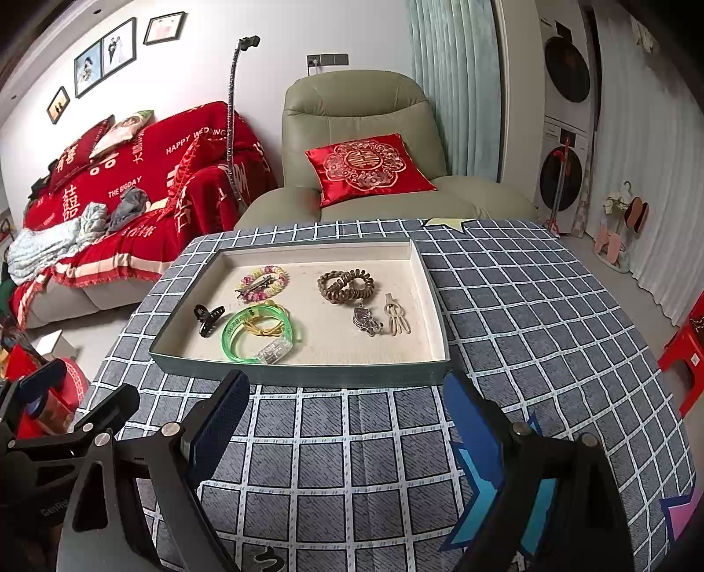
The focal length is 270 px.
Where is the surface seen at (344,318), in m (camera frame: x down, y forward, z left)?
(0.019, 0.290, 0.000)

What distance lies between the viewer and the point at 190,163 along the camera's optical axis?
2.745 ft

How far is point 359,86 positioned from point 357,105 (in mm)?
113

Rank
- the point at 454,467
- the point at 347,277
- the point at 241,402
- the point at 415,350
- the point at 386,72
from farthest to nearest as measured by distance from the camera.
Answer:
the point at 386,72
the point at 347,277
the point at 415,350
the point at 454,467
the point at 241,402

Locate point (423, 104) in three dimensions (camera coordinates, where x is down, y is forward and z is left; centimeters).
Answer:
(-98.7, 106.4, -39.8)

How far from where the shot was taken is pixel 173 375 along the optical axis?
242 mm

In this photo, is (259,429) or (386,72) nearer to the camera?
(259,429)

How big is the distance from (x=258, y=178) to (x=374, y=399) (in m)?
1.356

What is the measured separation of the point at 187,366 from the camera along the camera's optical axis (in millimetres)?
224

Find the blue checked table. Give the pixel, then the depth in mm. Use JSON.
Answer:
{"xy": [352, 462], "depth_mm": 174}

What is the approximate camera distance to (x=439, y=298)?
0.308 metres

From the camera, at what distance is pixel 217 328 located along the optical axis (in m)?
0.290

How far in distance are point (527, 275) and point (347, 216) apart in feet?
1.828

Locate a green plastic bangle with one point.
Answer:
(260, 335)

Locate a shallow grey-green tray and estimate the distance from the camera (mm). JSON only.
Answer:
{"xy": [304, 374], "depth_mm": 213}

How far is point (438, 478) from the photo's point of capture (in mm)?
156

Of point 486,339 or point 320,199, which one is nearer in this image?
point 486,339

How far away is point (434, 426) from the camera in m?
0.189

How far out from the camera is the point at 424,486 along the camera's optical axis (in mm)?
153

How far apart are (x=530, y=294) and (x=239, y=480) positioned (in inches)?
15.09
